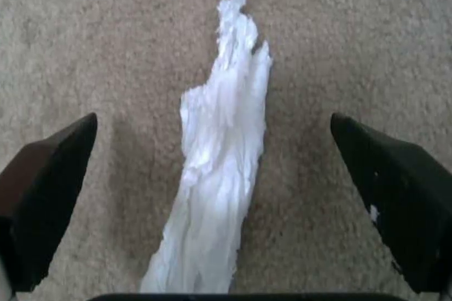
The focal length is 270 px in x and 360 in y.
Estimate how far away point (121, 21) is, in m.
0.144
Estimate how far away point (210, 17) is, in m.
0.142
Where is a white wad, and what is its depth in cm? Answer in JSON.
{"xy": [219, 163], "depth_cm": 12.6}
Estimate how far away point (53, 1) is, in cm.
15.0
